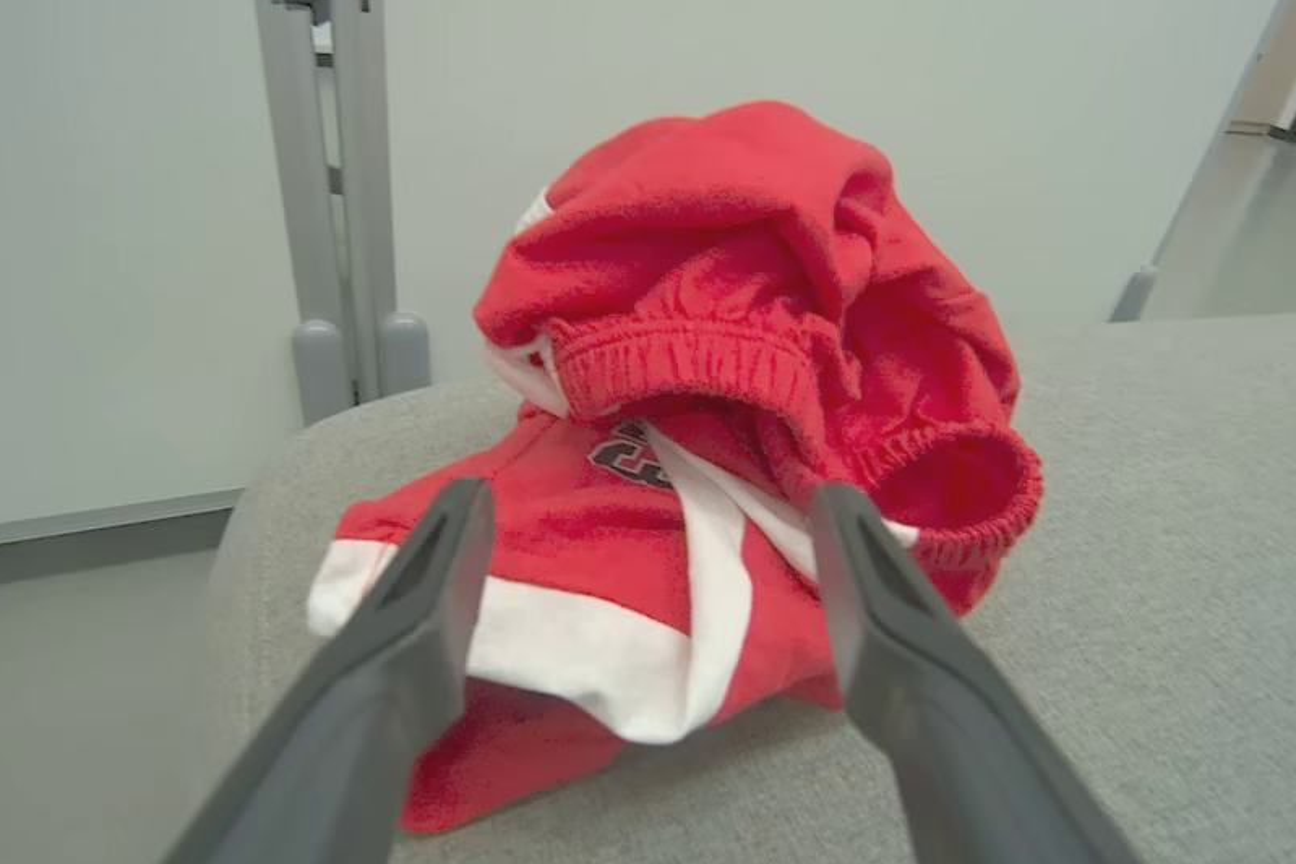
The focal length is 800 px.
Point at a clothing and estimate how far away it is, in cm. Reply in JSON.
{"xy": [753, 393], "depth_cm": 17.2}
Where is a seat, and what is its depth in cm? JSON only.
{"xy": [1287, 637], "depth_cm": 26.5}
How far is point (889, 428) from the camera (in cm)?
19.9
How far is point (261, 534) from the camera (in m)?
0.320
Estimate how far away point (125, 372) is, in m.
0.613
